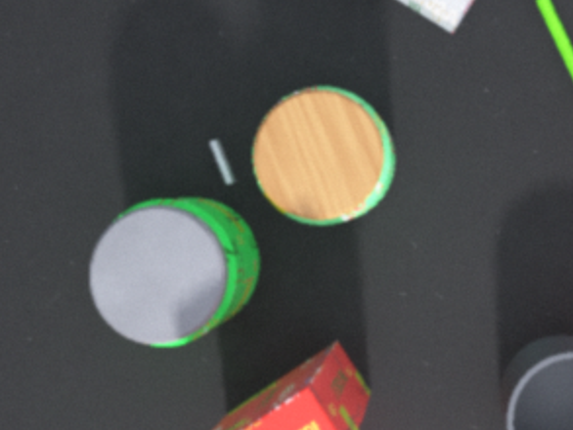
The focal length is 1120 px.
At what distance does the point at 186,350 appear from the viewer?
2.435 ft

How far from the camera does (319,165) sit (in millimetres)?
626

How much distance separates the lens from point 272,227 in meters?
0.733

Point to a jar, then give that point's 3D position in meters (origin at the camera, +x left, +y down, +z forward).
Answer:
[173, 270], at (0.063, 0.031, 0.631)

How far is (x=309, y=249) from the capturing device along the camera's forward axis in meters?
0.730
